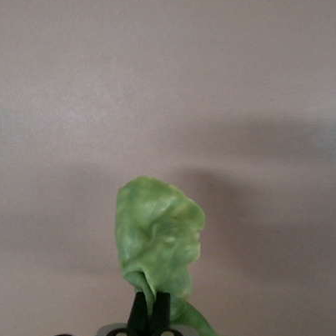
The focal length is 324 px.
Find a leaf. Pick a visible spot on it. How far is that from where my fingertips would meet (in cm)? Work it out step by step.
Where the fingertips would meet: at (152, 320), depth ≈ 16.4 cm
Leaf: at (155, 237), depth ≈ 16.1 cm
Ahead = object depth - fingertip depth = 16.1 - 16.4 = -0.3 cm
Right of the fingertips ≈ 0.2 cm
Down from the fingertips ≈ -4.3 cm
Straight-line distance = sqrt(ahead^2 + right^2 + down^2) = sqrt((-0.3)^2 + 0.2^2 + (-4.3)^2) = 4.3 cm
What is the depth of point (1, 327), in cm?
32.2
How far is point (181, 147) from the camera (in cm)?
27.8
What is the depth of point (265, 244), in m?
0.294
